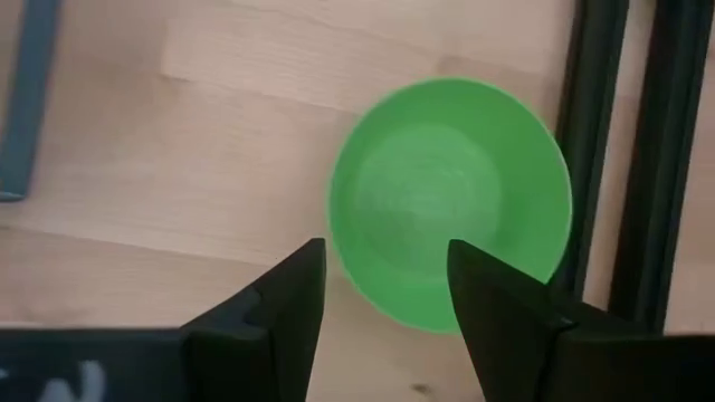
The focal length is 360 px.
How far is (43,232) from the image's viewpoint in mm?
190

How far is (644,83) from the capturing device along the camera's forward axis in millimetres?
230

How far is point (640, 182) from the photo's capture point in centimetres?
22.6

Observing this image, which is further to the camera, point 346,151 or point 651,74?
point 651,74

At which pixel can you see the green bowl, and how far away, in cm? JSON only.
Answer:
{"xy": [449, 201], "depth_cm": 21.3}

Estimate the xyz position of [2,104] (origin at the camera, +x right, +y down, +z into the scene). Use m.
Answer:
(-0.186, -0.051, 0.188)

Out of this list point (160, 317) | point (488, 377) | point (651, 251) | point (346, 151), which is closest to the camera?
point (488, 377)

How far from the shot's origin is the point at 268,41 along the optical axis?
206mm

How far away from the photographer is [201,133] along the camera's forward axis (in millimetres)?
201

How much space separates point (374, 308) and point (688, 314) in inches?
8.17

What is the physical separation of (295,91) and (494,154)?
0.119 meters

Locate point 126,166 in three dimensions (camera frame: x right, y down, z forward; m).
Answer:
(-0.126, -0.019, 0.196)

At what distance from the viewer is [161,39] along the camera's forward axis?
0.198m

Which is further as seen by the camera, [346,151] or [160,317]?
[160,317]

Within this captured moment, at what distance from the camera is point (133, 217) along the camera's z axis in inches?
7.72

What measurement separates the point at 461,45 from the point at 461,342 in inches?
7.19

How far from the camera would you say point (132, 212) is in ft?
0.643

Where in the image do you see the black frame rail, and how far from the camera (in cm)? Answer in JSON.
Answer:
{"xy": [637, 156], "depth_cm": 22.8}
